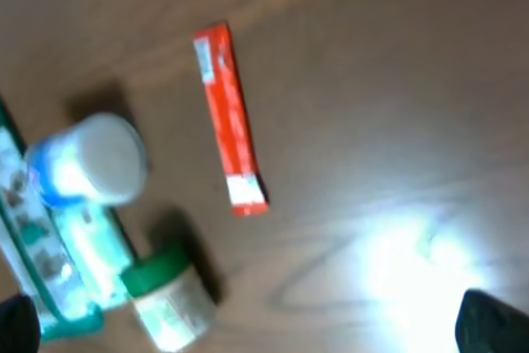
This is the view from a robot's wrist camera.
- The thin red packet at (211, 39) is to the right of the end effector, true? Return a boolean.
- False
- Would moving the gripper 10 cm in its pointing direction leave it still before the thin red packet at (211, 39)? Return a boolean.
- True
